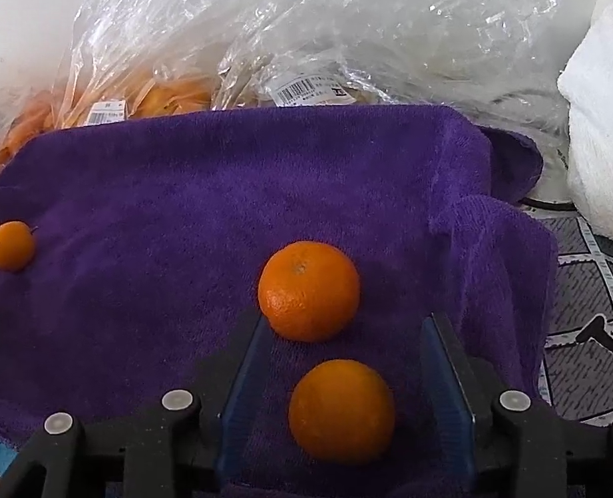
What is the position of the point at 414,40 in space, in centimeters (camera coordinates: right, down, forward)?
(7.8, -15.3, 26.7)

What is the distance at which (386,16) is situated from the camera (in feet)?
0.855

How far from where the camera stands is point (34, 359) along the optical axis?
170mm

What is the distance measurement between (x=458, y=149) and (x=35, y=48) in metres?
0.476

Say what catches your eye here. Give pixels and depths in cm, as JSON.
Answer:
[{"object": "purple towel", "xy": [152, 232], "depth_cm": 22.4}]

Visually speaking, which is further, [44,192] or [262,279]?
[44,192]

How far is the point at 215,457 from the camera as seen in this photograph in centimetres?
6.9

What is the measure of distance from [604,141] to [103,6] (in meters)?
0.397

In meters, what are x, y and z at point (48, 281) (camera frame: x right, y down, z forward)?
(-0.153, 0.022, 0.207)

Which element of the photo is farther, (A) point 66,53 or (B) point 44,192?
(A) point 66,53

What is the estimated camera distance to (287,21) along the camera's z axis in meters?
0.276

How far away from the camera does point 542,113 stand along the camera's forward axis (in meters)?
0.241

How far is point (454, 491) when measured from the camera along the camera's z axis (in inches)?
3.34

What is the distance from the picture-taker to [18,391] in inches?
6.19

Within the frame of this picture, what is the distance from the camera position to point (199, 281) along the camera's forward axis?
0.192m

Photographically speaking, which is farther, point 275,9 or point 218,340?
point 275,9

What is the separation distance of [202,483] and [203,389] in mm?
22
